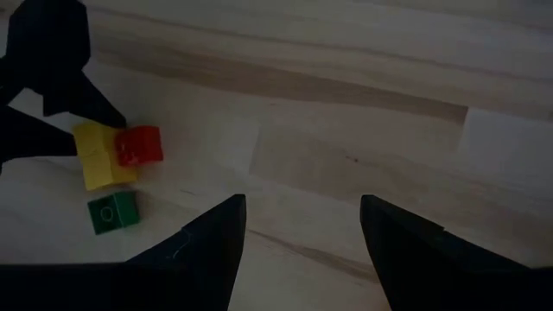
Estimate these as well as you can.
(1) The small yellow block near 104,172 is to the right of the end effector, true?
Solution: no
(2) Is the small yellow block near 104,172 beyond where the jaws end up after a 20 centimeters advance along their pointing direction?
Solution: no
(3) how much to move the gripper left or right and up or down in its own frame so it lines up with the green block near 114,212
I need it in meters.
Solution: 0.159 meters to the left and 0.079 meters down
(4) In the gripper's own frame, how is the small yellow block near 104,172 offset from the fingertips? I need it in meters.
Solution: 0.162 meters to the left, 0.042 meters down and 0.126 meters forward
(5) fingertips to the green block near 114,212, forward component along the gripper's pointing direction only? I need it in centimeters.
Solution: 12.2 centimeters
